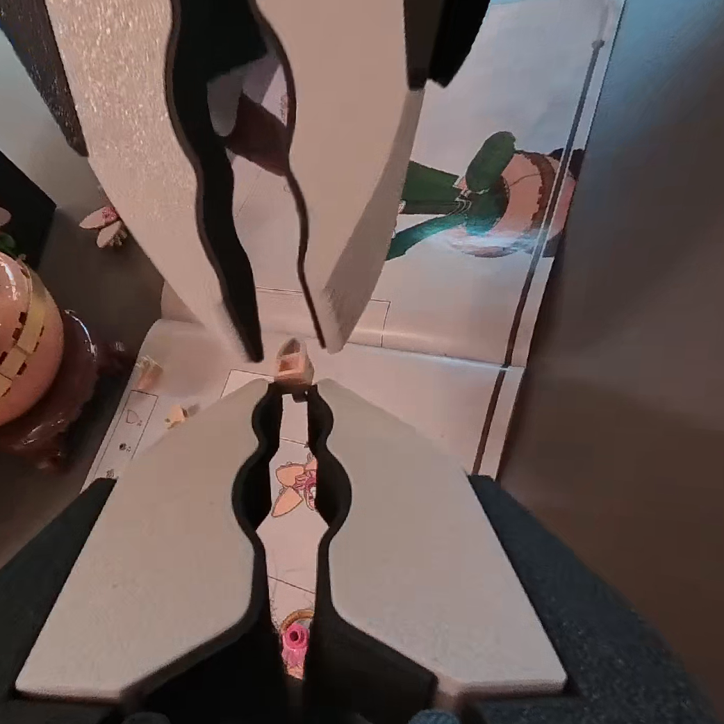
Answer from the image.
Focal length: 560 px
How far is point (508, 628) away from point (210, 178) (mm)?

Close to 99 mm.

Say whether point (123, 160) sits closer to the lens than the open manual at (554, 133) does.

Yep

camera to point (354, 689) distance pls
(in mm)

About 68 mm from the camera.

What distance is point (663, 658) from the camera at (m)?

Roughly 0.068 m.

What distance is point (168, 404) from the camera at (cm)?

Close to 25.0 cm.

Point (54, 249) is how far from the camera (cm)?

Somewhere near 33.3 cm.

